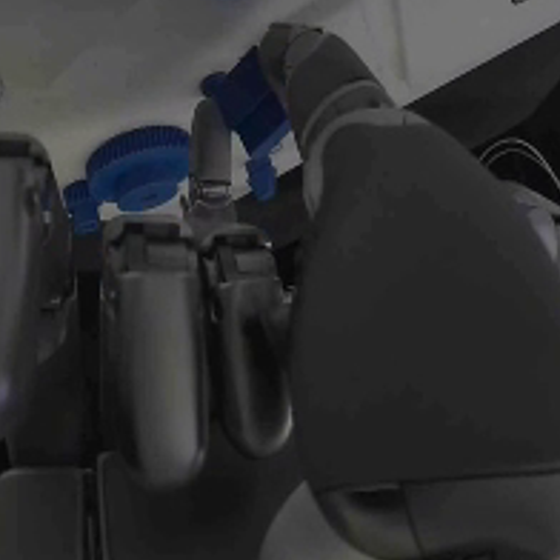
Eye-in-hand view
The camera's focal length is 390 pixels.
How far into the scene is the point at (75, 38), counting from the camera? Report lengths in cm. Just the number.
9.1
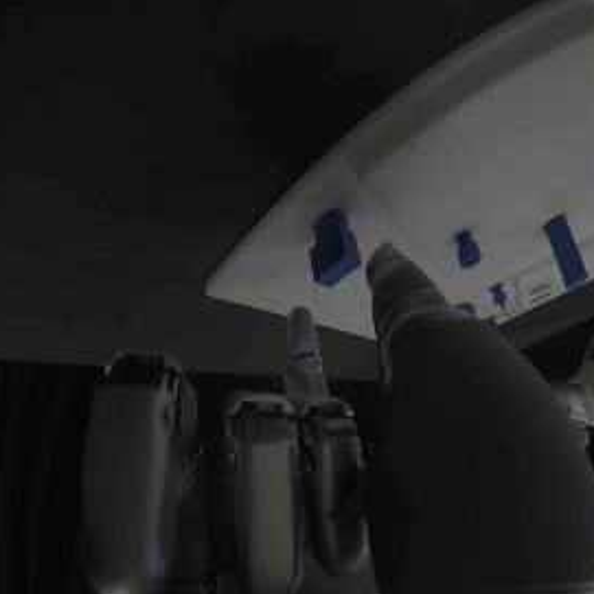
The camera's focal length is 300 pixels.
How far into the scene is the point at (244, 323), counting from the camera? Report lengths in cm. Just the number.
23.7
